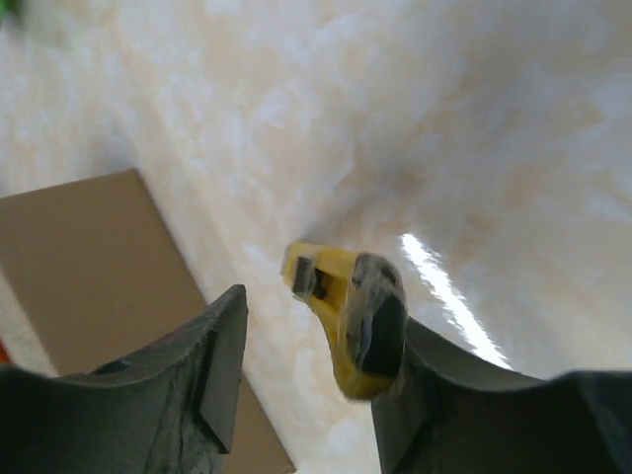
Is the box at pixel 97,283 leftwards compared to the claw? Yes
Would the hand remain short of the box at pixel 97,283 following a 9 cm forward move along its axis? No
